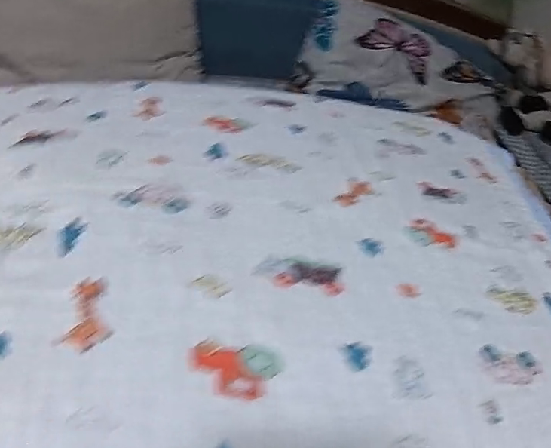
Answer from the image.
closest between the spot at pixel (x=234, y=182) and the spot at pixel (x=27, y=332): the spot at pixel (x=27, y=332)
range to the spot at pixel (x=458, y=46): 128 centimeters
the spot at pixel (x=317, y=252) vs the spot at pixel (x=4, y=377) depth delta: 12 centimeters
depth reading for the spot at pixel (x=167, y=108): 46 centimeters
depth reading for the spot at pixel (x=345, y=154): 45 centimeters
